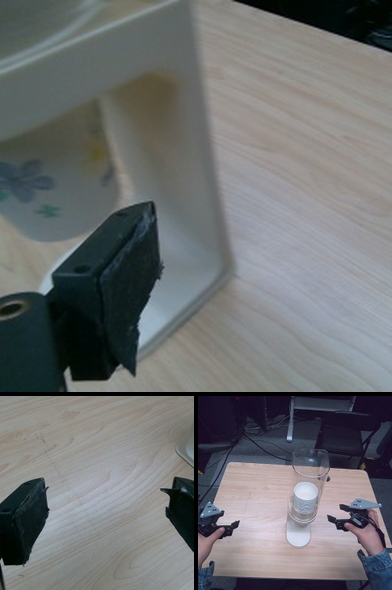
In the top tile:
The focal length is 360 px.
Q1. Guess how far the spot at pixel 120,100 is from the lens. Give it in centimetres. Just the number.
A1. 19.4

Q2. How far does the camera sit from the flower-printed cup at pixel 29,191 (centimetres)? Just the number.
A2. 14.8

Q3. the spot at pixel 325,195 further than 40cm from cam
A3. No

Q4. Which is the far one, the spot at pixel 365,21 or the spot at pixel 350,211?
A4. spot at pixel 365,21

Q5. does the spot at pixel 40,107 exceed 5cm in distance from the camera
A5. Yes

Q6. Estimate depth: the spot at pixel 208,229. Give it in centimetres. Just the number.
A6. 21.6

